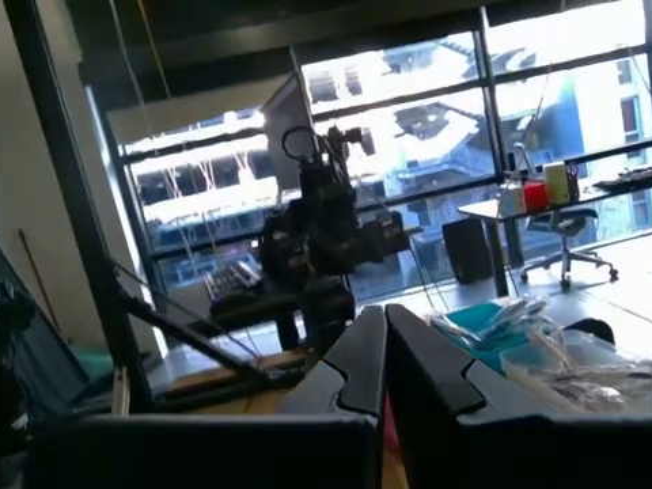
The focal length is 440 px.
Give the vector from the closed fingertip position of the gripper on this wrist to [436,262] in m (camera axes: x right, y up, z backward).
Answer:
(0.958, -0.143, -3.718)

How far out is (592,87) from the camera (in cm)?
369.3

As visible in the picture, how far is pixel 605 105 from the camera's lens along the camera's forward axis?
371.5cm

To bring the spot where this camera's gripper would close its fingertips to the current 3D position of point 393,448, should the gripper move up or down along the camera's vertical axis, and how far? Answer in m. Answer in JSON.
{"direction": "down", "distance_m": 0.237}

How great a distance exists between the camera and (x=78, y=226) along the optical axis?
73.3 cm

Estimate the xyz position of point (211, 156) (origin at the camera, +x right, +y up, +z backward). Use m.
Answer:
(-0.916, 0.704, -3.598)

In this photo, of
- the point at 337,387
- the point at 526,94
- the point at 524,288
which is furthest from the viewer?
the point at 526,94

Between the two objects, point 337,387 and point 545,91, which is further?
point 545,91

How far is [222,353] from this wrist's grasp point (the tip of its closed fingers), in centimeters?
72.4

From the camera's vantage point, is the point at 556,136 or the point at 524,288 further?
the point at 556,136

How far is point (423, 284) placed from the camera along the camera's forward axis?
3865 mm

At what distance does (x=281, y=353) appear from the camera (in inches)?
37.88

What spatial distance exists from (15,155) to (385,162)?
9.264 feet

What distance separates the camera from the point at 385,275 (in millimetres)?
3829

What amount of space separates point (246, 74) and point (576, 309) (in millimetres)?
2989

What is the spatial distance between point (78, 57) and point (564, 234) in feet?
12.940

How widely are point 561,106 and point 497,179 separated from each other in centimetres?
84.1

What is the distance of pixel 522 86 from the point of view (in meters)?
3.677

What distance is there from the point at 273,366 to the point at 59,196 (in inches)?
128.55

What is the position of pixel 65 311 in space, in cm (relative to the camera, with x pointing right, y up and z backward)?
(-202.6, -52.6, -353.5)

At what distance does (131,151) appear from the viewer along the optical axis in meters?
3.548

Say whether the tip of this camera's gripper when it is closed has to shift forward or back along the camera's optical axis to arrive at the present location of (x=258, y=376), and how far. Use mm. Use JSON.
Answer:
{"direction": "forward", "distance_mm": 683}

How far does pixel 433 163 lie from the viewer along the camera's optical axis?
373.6cm

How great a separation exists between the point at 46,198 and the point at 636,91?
4.943 meters

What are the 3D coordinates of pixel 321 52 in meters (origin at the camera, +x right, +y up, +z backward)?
(-0.034, 1.572, -3.609)

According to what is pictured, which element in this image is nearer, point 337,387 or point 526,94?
point 337,387

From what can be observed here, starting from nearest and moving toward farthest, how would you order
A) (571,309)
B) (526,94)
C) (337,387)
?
(337,387), (571,309), (526,94)
